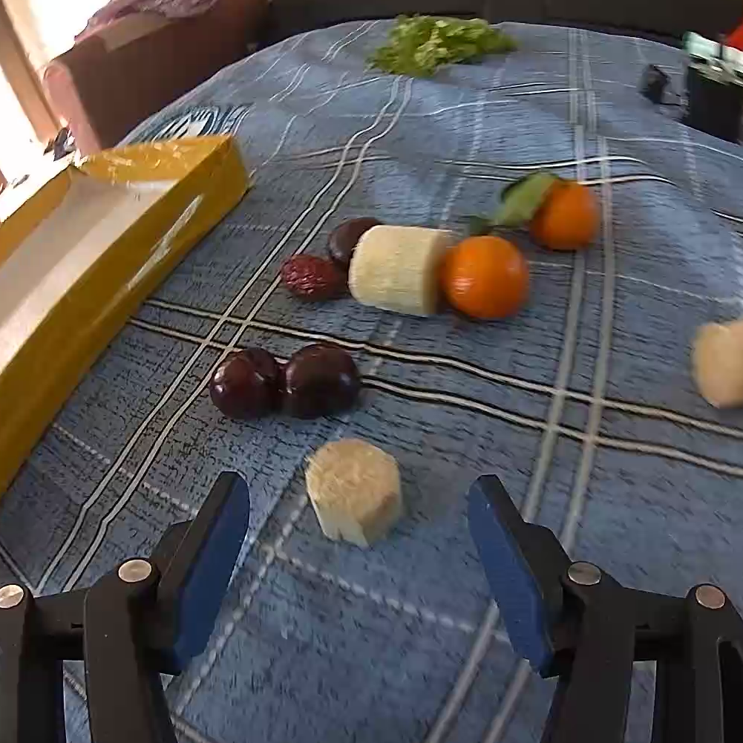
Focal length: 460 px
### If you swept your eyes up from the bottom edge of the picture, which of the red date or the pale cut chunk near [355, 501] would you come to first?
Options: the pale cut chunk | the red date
the pale cut chunk

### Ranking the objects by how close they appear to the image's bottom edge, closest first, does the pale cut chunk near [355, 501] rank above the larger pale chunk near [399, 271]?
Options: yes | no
yes

